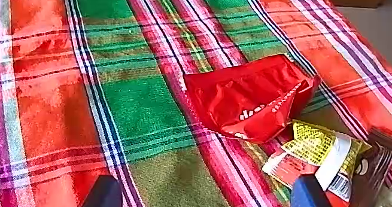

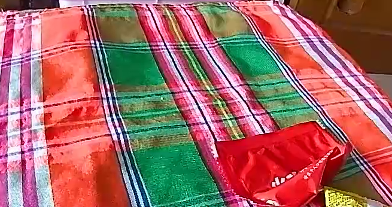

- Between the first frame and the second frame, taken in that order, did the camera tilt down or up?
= up
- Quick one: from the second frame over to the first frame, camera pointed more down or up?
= down
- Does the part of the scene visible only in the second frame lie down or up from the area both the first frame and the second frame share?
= up
